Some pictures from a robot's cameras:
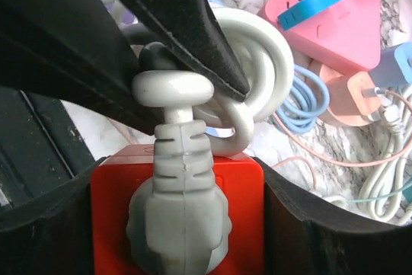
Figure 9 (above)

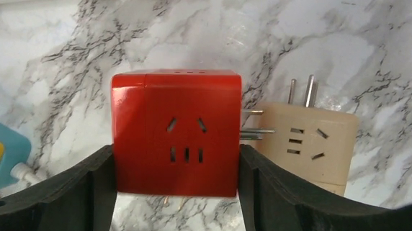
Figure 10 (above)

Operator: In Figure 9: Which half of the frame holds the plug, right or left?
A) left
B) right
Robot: B) right
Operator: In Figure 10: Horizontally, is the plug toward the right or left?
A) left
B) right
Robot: B) right
